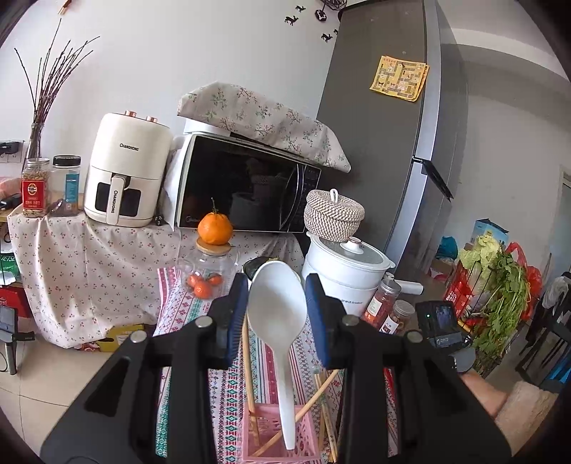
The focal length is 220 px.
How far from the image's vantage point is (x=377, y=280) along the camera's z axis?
1.587 ft

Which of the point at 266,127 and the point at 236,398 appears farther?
the point at 266,127

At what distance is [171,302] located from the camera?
42.6cm

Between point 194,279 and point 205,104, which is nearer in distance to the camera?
point 205,104

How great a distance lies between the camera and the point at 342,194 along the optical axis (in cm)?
86.9

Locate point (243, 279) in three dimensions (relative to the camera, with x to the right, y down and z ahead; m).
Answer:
(-0.017, 0.029, 0.113)

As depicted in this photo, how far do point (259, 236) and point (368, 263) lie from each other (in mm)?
380

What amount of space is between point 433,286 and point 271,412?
2.436 metres

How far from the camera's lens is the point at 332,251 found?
49.8 centimetres

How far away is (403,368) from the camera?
0.177ft

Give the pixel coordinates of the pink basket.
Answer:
(266, 421)

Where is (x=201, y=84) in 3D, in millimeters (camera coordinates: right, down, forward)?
(-286, -536, 681)

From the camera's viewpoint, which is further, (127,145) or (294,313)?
(127,145)

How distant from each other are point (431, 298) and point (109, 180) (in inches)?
90.68

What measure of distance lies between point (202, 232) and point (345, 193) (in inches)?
24.06

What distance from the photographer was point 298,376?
329 mm

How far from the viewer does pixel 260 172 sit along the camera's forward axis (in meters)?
0.613

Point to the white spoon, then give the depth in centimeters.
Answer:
(277, 303), 13.2 centimeters

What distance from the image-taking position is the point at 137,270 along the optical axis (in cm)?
52.3
